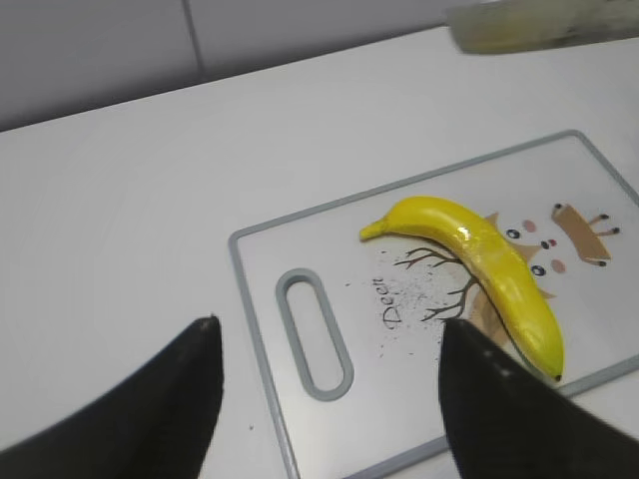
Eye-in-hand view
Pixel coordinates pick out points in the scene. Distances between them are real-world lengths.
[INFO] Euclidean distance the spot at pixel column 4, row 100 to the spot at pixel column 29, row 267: 0.208 m
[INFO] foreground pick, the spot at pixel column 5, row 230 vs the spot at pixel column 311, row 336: the spot at pixel column 311, row 336
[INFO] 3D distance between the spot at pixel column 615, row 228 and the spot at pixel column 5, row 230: 0.559 m
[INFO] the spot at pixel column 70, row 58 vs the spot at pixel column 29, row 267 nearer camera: the spot at pixel column 29, row 267
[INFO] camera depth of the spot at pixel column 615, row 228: 0.433 m
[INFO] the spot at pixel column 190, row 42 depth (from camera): 0.543 m
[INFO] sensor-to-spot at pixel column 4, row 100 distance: 0.531 m
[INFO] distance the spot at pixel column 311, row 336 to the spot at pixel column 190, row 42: 0.355 m
